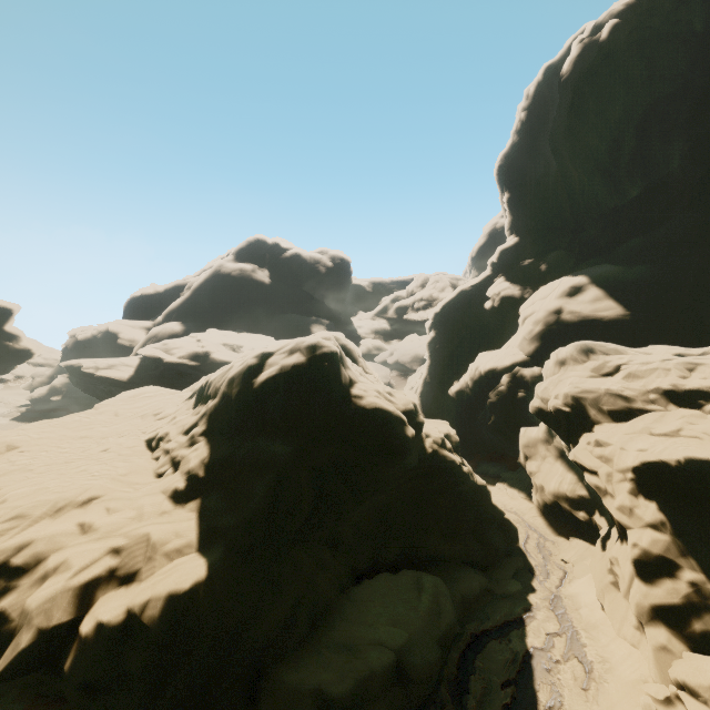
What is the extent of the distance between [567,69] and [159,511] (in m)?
47.0

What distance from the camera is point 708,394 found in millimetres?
14969

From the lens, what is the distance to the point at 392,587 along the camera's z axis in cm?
1314

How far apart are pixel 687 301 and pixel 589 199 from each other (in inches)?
707

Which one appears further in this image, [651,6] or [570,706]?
[651,6]

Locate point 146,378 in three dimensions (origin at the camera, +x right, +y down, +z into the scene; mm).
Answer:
(-27448, 3147, 46844)

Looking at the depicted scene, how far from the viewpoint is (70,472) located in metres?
11.9

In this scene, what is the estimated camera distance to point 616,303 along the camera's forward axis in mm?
26875

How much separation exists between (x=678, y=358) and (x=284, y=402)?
61.3 feet

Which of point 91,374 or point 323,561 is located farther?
point 91,374

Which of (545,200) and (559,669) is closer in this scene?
(559,669)

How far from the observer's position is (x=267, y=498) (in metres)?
10.7

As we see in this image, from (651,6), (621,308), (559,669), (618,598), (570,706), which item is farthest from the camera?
(651,6)

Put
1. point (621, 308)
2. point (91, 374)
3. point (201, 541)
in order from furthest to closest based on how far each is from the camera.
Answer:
point (91, 374)
point (621, 308)
point (201, 541)

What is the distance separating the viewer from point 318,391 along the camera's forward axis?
1143cm

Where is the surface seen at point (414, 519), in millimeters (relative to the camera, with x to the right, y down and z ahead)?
(2764, 7672, 16531)

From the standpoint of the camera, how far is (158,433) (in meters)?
15.2

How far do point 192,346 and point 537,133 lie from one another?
50.1 m

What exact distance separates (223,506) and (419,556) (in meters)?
9.97

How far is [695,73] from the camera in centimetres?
2898

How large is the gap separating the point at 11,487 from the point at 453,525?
675 inches

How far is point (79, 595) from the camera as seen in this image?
8.28 metres

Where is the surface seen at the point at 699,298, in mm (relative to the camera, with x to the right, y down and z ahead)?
(24015, -3906, 24750)
